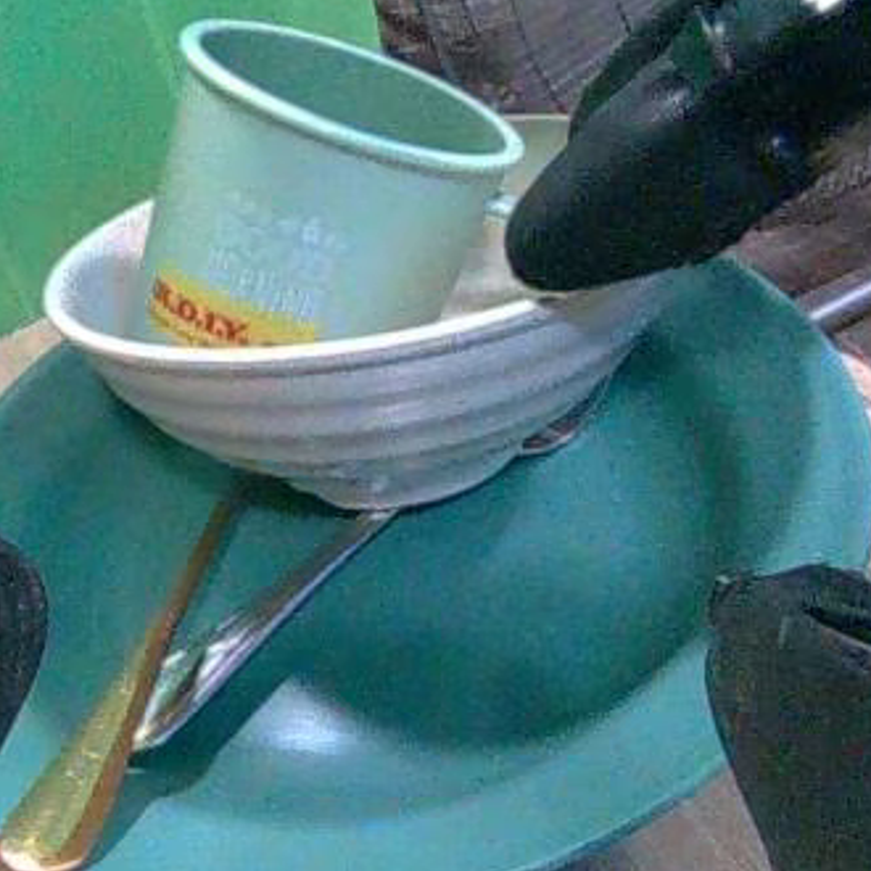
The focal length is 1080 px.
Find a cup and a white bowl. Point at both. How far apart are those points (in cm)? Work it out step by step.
Cup: at (333, 172), depth ≈ 21.4 cm
White bowl: at (405, 415), depth ≈ 20.3 cm
Offset in the image plane ≈ 5.1 cm
Depth offset = 21.4 − 20.3 = 1.1 cm
Total distance = √(offset in the image plane² + depth offset²) = √(5.1² + 1.1²) = 5.2 cm
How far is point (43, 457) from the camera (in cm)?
29.6
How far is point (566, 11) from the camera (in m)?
0.573
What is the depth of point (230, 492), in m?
0.284
